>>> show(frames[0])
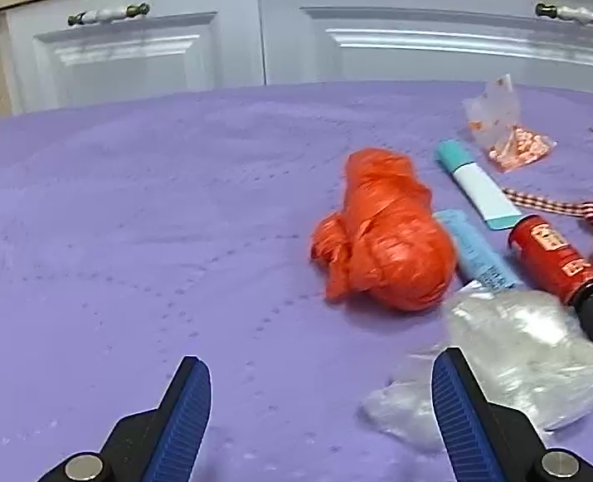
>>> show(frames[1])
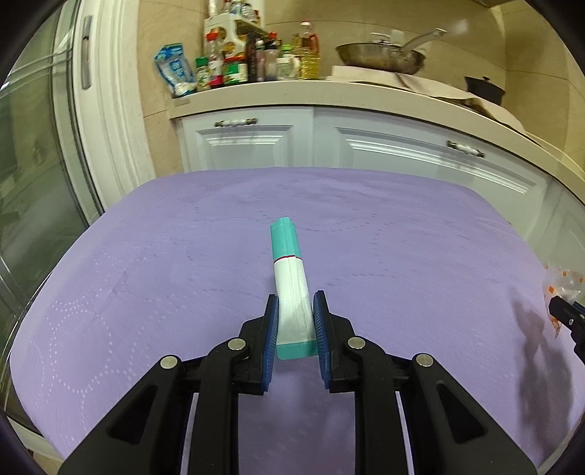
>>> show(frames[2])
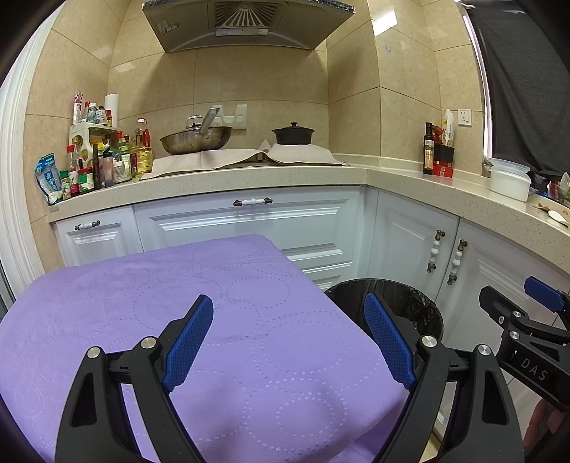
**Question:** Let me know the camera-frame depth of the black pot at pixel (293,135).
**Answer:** 85.7 cm

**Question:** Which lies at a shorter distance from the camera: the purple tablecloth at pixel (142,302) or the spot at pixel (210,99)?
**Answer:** the purple tablecloth at pixel (142,302)

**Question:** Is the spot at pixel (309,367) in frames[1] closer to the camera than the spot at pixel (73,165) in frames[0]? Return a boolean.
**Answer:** true

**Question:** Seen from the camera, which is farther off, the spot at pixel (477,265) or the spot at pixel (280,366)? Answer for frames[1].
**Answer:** the spot at pixel (477,265)

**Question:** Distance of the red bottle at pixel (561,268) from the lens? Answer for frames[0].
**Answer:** 19.4 cm

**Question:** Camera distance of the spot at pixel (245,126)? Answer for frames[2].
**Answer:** 104.1 cm

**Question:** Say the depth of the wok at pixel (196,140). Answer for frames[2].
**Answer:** 69.4 cm

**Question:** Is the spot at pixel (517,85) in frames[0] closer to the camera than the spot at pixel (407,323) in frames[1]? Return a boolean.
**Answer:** false

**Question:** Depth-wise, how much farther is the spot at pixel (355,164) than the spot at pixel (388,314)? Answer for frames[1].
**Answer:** 36.1 cm

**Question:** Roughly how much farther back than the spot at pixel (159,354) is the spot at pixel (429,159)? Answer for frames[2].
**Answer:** 68.0 cm

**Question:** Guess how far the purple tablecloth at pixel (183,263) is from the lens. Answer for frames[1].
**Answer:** 21.3 cm

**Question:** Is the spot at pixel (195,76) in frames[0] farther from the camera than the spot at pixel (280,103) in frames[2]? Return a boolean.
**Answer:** false

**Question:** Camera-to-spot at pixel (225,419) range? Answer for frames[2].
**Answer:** 15.0 cm

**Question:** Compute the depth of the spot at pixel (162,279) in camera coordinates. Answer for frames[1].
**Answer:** 19.4 cm

